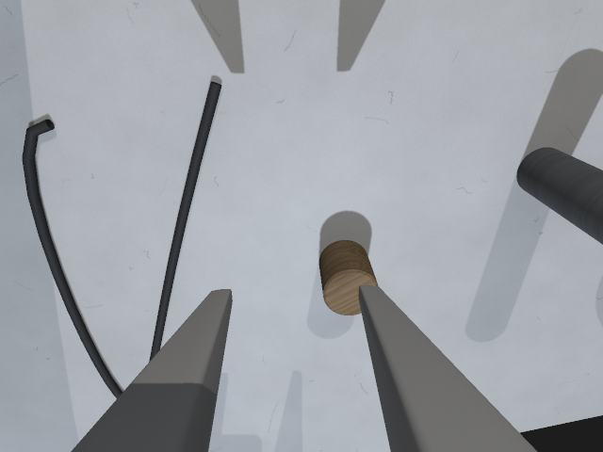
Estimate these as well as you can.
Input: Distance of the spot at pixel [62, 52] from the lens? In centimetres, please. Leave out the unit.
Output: 17.0
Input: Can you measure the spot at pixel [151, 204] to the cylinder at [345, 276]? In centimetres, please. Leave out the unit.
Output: 10.3
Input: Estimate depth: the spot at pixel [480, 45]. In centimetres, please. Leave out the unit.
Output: 17.4
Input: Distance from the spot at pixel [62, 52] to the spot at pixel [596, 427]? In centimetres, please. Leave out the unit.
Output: 74.6
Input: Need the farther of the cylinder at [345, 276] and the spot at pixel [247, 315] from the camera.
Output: spot at pixel [247, 315]
